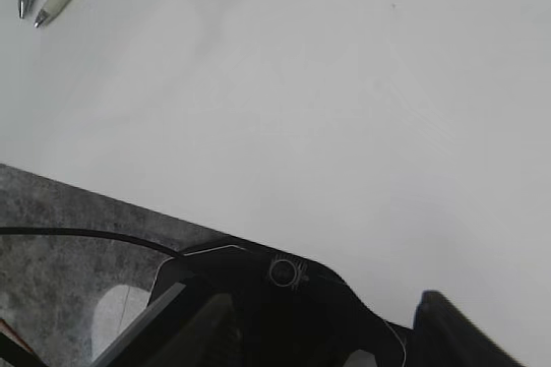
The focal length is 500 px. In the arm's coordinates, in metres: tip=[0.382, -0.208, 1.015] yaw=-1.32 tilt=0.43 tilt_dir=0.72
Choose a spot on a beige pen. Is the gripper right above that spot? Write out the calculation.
Beige pen: pixel (57, 3)
Spot straight below the gripper: (384, 224)
Gap right in the picture ≈ -0.261 m
Gap up in the picture ≈ 0.172 m
Picture right, in the arm's axes = (cos(yaw), sin(yaw)) = (cos(-1.32), sin(-1.32)) = (0.248, -0.969)
Picture up, in the arm's axes = (-sin(yaw), cos(yaw)) = (0.969, 0.248)
Move = gap right × picture right + gap up × picture up = -0.261 × (0.248, -0.969) + 0.172 × (0.969, 0.248) = (0.102, 0.296) m
Target = tip + move = (0.382, -0.208) + (0.102, 0.296) = (0.484, 0.088) m
Length of the move = √(0.102² + 0.296²) = 0.313 m
Lined up (within 0.02 m)? 0.313 ≥ 0.02, so no
